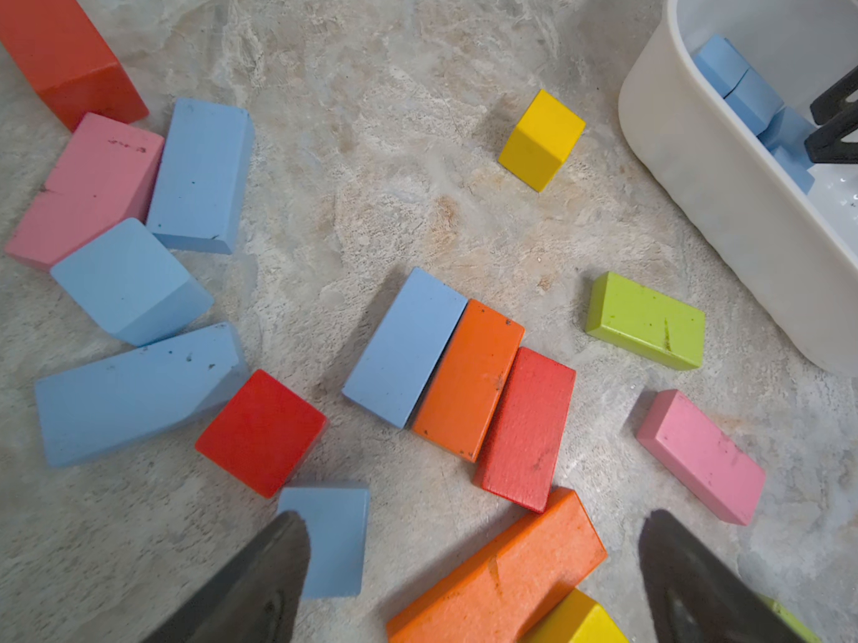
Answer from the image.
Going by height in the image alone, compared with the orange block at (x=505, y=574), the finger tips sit higher.
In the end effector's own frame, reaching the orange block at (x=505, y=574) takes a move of 1 cm to the right, 7 cm down and 3 cm forward.
